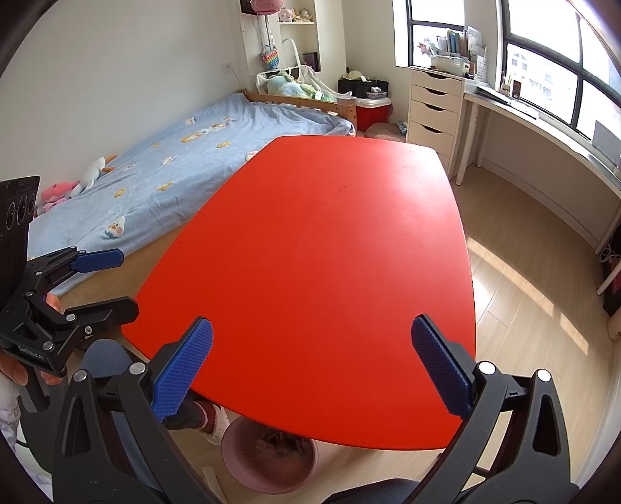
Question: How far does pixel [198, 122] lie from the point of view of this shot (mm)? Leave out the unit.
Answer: 1304

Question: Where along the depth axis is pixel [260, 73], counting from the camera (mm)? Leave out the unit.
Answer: 1320

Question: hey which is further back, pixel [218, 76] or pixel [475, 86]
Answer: pixel [218, 76]

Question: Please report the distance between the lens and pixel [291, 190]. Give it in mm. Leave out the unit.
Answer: 492

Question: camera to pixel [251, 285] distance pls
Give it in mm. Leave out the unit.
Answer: 334

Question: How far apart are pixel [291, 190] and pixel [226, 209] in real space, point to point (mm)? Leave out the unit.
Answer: 142

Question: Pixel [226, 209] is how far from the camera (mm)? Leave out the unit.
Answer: 467

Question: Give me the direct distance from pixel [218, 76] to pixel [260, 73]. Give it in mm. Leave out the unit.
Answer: 322

